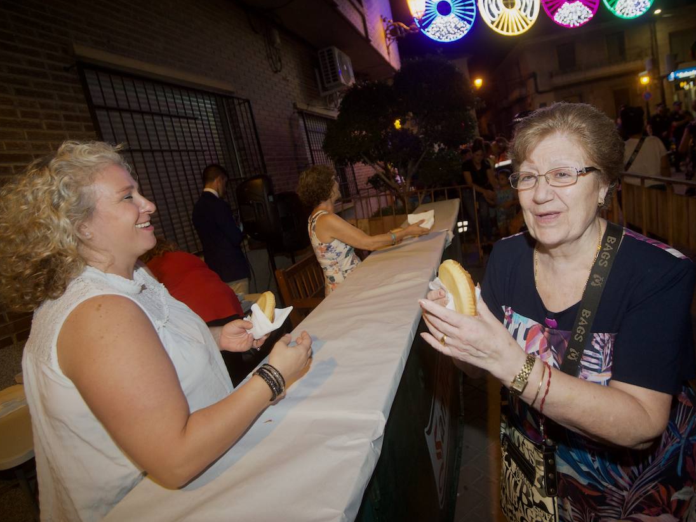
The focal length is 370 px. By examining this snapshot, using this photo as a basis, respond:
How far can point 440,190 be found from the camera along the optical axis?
25.3ft

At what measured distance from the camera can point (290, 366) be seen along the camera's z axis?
141 centimetres

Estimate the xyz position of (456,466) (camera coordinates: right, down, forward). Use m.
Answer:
(0.86, 1.60, 2.91)

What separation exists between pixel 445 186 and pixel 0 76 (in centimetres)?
702

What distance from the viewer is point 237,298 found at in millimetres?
3654

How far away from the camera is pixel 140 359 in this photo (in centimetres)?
119

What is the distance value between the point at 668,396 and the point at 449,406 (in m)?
1.89

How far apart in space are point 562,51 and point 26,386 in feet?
143

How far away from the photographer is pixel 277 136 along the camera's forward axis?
8283mm

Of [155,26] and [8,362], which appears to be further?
[155,26]

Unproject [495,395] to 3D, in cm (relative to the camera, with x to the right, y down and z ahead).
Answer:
(151, 137, 375)

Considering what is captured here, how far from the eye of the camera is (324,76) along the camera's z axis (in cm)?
1046

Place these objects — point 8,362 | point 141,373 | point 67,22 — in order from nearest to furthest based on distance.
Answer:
1. point 141,373
2. point 8,362
3. point 67,22

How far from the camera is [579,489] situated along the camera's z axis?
1439mm

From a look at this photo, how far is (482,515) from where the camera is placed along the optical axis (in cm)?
257

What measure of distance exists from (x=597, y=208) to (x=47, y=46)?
5.29 metres

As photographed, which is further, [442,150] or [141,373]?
[442,150]

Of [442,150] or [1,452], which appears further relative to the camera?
[442,150]

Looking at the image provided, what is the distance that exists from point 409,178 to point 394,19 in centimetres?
1685

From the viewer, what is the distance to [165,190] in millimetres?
5604

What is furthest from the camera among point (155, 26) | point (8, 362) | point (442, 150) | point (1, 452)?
point (442, 150)

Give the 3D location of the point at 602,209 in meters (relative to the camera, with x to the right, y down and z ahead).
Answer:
(1.18, -0.24, 1.63)

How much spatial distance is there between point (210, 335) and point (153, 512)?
0.73 metres
